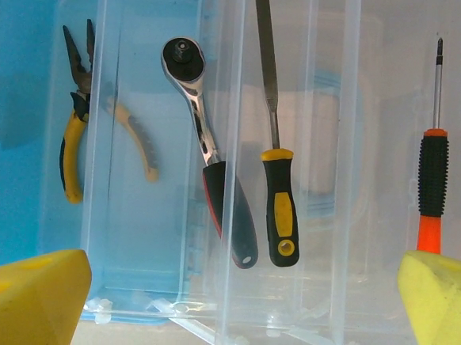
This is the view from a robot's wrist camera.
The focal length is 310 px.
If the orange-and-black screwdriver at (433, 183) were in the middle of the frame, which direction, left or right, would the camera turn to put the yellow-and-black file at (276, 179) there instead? left
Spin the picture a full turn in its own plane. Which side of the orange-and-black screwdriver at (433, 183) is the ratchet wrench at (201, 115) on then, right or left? left
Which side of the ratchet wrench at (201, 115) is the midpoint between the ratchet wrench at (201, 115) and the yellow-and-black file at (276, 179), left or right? right
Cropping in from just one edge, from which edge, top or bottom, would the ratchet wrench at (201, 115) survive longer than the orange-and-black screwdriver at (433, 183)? bottom
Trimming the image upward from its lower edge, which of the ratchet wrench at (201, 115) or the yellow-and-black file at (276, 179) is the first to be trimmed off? the yellow-and-black file
